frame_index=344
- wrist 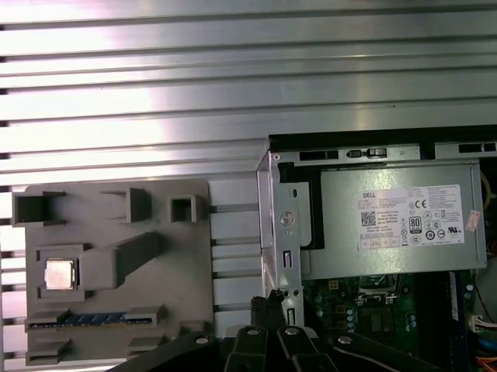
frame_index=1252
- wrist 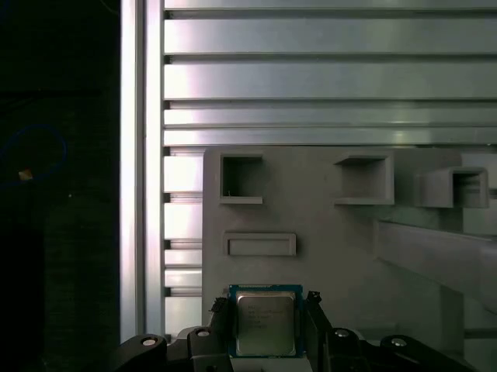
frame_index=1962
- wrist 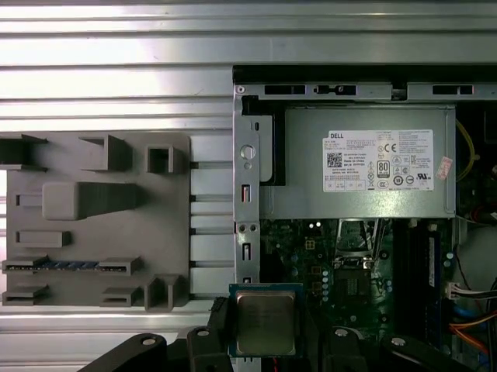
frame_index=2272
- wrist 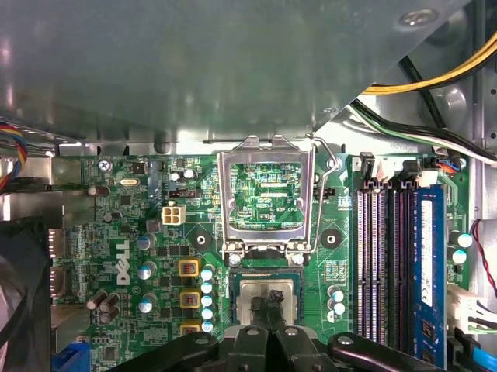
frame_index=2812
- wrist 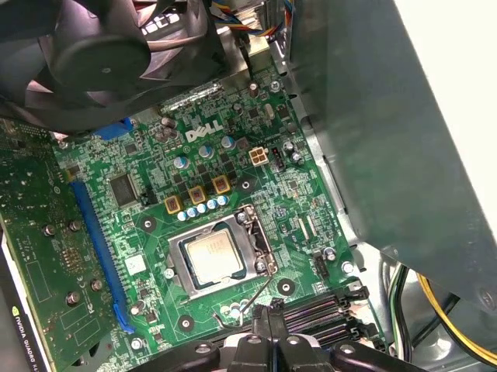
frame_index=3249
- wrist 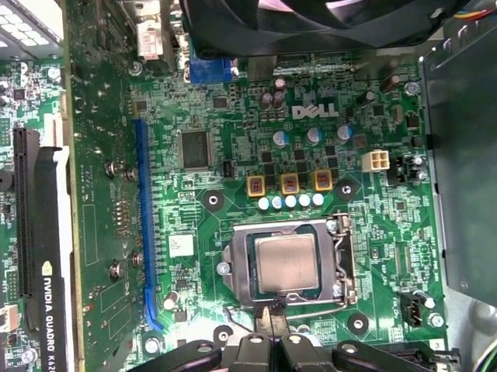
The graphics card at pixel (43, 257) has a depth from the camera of 100mm.
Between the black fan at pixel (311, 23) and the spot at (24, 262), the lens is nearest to the black fan at pixel (311, 23).
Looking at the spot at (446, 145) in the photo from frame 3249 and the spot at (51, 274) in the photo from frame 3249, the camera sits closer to the spot at (51, 274) in the photo from frame 3249.
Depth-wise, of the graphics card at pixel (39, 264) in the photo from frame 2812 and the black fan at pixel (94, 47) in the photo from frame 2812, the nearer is the black fan.
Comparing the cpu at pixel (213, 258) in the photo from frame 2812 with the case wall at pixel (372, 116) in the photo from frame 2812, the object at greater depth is the cpu.
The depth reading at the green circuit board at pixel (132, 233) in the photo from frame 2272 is 179mm.
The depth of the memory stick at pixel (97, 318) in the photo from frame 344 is 347mm.
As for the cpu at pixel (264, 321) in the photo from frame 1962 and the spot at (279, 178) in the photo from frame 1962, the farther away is the spot at (279, 178) in the photo from frame 1962.
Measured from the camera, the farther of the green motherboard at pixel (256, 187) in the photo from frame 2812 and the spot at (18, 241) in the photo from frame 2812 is the green motherboard at pixel (256, 187) in the photo from frame 2812.
